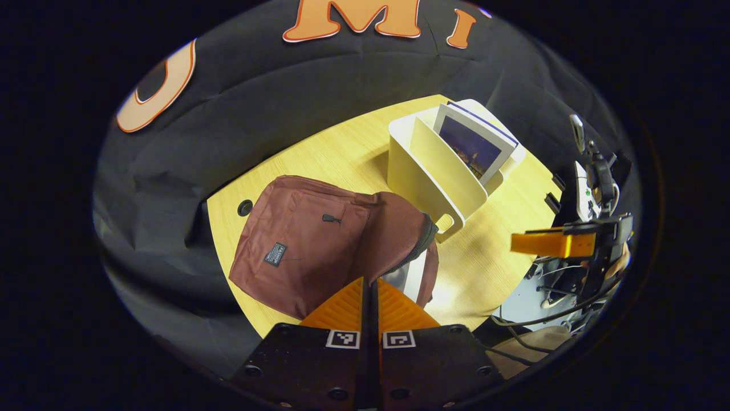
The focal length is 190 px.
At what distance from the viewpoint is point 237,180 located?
44.8 centimetres

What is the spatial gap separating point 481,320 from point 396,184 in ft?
1.400

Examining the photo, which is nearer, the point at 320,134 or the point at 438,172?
the point at 438,172

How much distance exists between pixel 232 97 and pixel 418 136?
41.2 cm

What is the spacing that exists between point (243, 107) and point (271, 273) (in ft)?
1.276

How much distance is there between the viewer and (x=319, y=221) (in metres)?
0.337

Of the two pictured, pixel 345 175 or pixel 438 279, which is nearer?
pixel 438 279

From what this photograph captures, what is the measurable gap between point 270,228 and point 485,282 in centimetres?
48.6

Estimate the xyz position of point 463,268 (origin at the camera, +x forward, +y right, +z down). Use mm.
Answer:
(342, 219, 148)

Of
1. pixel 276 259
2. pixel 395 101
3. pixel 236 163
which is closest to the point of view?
pixel 276 259

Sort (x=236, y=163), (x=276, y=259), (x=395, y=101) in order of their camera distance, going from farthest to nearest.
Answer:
1. (x=395, y=101)
2. (x=236, y=163)
3. (x=276, y=259)

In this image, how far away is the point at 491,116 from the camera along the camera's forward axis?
13.74 inches

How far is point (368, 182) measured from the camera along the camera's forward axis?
448 millimetres

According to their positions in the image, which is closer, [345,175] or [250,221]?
[250,221]

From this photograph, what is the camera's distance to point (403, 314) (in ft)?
0.301

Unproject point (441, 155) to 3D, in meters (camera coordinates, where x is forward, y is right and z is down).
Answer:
(0.338, 0.160, -0.126)

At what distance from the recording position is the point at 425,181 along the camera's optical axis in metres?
0.299

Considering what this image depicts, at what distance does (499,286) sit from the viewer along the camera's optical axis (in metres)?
0.310

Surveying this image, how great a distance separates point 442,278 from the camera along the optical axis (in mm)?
337

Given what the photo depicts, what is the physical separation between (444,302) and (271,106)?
2.031 feet

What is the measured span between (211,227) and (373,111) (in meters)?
0.674

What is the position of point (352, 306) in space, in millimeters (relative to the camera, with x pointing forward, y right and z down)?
(103, -7, 71)

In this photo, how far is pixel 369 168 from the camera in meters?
0.464
